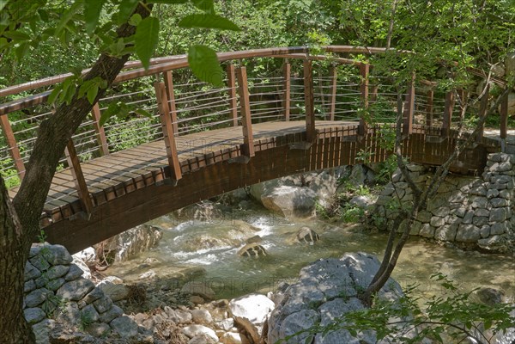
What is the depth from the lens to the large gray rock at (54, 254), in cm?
410.5
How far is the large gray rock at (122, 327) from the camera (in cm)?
419.5
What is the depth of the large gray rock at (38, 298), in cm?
388.5
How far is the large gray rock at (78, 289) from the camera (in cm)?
410.2
